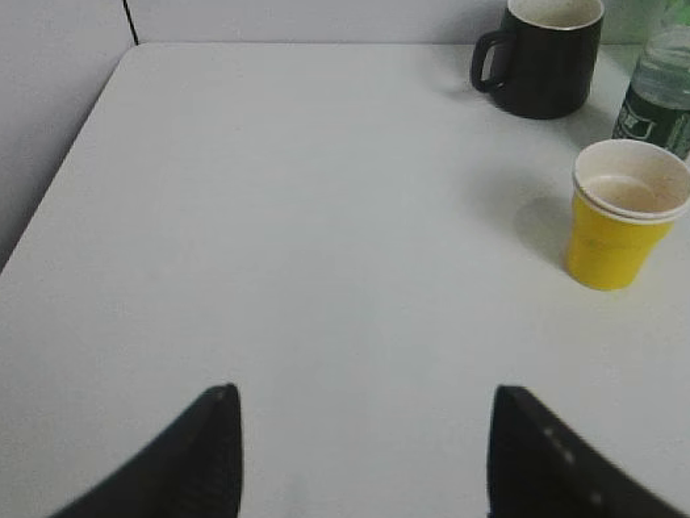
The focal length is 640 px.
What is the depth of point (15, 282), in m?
0.46
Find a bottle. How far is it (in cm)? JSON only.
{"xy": [685, 58], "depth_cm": 44.8}
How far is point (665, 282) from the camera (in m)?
0.45
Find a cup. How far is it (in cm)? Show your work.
Pixel: (546, 44)
Endpoints: (481, 37), (595, 61)
Size in pixels = √((595 - 481)² + (61 - 37)²) = 116 px
Actual size ≈ 10.2 cm
Distance from the camera = focal length × actual size / size in pixels = 640 × 10.2 / 116 = 56.3 cm
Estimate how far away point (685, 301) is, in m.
0.44
